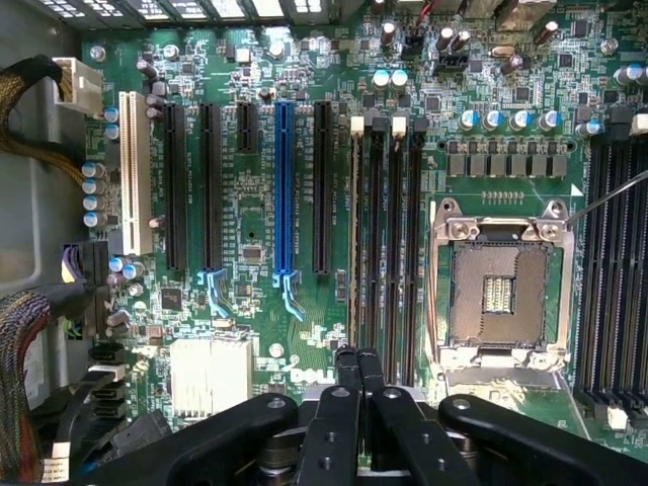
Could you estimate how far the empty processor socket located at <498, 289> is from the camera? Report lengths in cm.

Approximately 21.4 centimeters

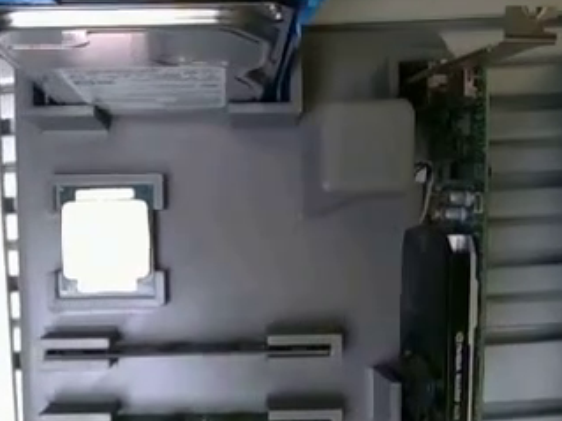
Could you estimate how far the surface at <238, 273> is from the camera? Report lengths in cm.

Approximately 34.4 centimeters

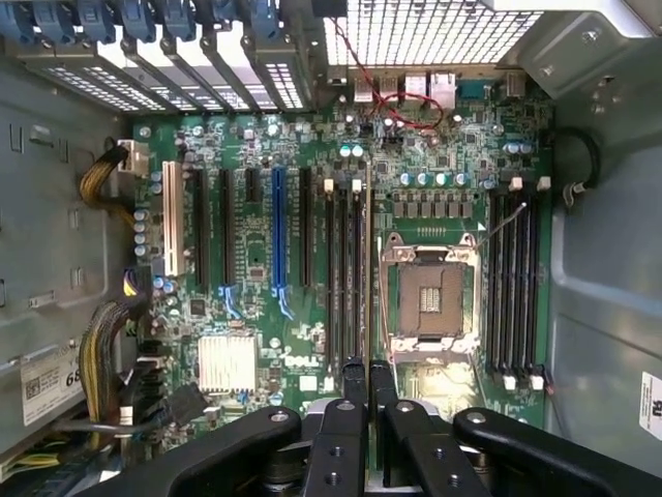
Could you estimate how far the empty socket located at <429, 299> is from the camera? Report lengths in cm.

Approximately 31.3 centimeters

